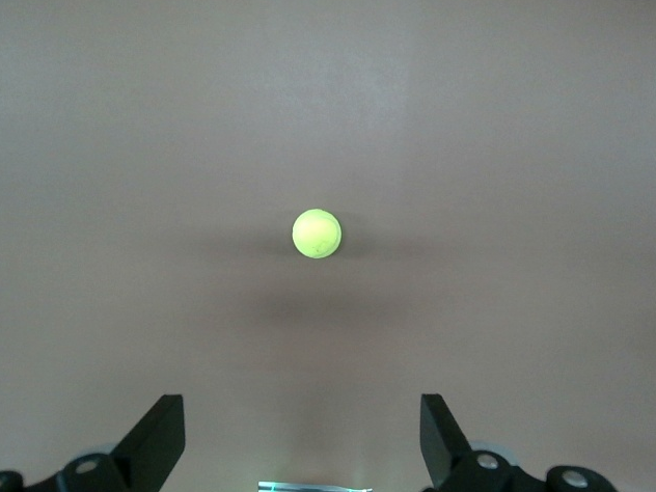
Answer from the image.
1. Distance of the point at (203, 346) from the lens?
Estimated at 24.3 inches.
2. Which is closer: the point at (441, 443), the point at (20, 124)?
Should be the point at (441, 443).
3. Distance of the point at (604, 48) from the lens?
Depth: 20.3 inches.
